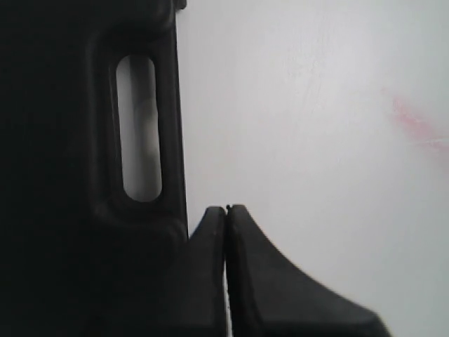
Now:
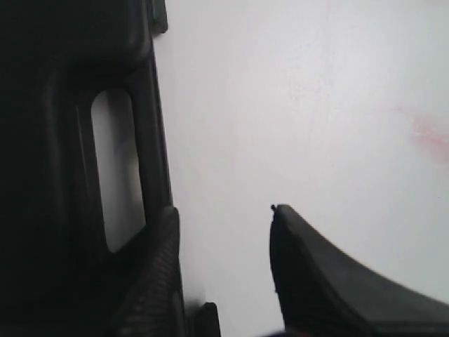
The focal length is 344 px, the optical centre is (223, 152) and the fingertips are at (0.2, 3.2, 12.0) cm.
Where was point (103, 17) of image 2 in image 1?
out of view
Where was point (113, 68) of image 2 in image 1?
[143, 32]
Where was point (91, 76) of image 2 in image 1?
[124, 37]
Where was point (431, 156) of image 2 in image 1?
[406, 135]
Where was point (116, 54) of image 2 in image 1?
[147, 21]
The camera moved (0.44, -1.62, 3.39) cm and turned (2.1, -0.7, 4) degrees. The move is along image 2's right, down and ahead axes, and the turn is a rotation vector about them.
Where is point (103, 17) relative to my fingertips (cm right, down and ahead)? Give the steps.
Same point in image 1: out of view, so can't triangulate
Depth ~ 14.6 cm
Right of the camera = (x - centre x) * depth / focal length = (103 - 223) * 14.6 / 344 = -5.1 cm
Down from the camera = (y - centre y) * depth / focal length = (17 - 152) * 14.6 / 344 = -5.7 cm
Offset = (right, down, depth) - fingertips = (-5.1, -5.7, 14.6) - (0.2, 3.2, 12.0) = (-5.3, -8.9, 2.6) cm
Is that point where the fingertips would close? no
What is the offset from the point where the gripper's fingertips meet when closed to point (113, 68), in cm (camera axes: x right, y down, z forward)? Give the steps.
Same point in image 1: (143, 32)
Lens distortion: small
With the camera's turn undone = (143, 32) rotated by (-2.1, 0.7, -4) degrees = (141, 52)
Shift in x = 141 - 113 = 28 px
Pixels from centre = 141 - 223 = -82 px
Depth = (focal length * move right - pixels from centre * move ahead) / shift = (344 * 0.44 - (-82) * 3.39) / 28 = (151.36 - (-277.98)) / 28 = 429.34 / 28 = 15.3 cm
Right of the camera = (x - centre x) * depth / focal length = (113 - 223) * 15.3 / 344 = -4.9 cm
Down from the camera = (y - centre y) * depth / focal length = (68 - 152) * 15.3 / 344 = -3.7 cm
Offset = (right, down, depth) - fingertips = (-4.9, -3.7, 15.3) - (0.2, 3.2, 12.0) = (-5.1, -6.9, 3.3) cm
Is that point where the fingertips would close? no
